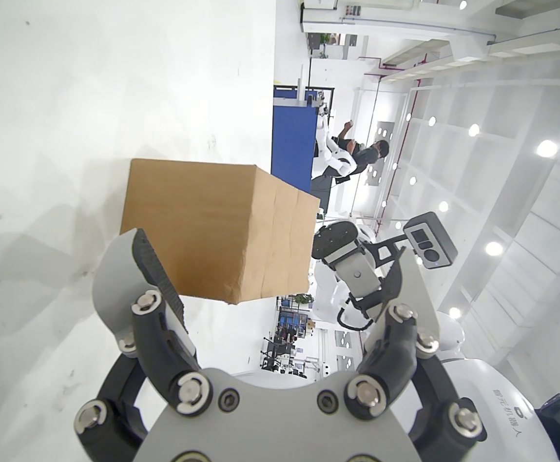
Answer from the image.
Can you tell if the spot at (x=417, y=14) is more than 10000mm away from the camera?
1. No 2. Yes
1.

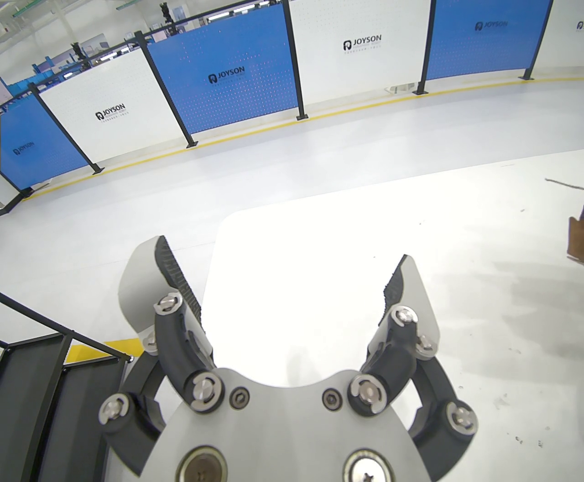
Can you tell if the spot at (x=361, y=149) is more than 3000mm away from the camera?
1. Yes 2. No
2.

